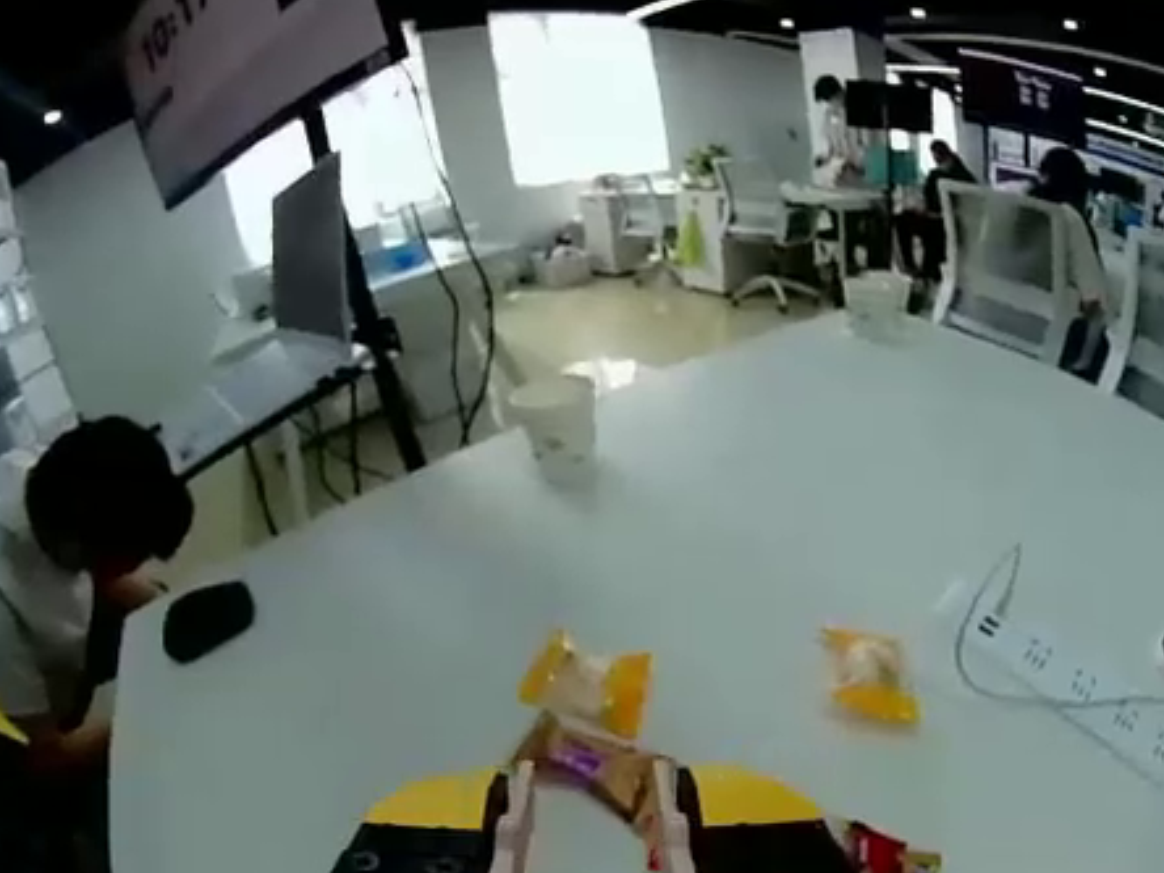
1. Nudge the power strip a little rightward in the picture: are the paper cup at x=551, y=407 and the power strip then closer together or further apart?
Further apart
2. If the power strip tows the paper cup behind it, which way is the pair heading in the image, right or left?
Right
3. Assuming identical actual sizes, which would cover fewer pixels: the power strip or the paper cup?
The paper cup
